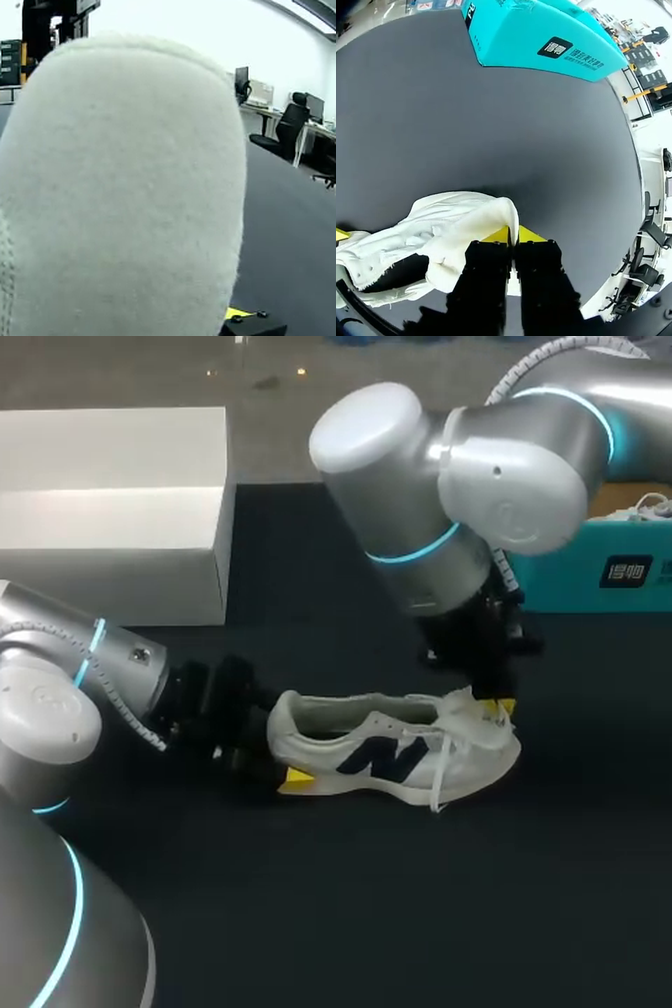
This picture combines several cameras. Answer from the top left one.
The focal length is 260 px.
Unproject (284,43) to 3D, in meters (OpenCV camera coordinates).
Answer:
(1.977, -1.968, 3.538)

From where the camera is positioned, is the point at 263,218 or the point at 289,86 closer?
the point at 263,218

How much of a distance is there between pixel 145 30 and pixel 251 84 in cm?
171.6

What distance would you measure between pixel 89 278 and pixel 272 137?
3.93m

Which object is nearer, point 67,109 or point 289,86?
point 67,109

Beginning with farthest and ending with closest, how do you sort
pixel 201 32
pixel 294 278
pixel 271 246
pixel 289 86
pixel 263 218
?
pixel 289 86 → pixel 201 32 → pixel 263 218 → pixel 271 246 → pixel 294 278

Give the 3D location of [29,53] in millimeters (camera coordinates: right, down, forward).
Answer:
(-1197, -1118, 2016)

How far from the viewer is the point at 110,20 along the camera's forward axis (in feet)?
8.98

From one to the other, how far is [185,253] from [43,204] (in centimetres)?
2.9

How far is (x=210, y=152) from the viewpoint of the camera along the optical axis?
2.11 inches

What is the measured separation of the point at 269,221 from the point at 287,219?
0.109 feet

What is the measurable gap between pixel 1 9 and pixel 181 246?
11.367 feet

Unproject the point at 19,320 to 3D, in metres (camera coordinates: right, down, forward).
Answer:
(-0.030, 0.032, 0.042)

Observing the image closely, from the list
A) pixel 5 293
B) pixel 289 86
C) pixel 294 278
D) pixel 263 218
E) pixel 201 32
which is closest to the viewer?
pixel 5 293

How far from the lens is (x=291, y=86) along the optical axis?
3.82m

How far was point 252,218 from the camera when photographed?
0.868ft

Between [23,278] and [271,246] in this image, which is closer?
[23,278]

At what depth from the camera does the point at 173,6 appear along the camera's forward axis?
2.92m

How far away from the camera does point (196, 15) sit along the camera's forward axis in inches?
119.77

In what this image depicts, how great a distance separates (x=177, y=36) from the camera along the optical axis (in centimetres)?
305.8

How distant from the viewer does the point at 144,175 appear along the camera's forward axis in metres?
0.05

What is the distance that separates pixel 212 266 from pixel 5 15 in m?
3.43

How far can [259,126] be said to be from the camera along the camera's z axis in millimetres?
3681
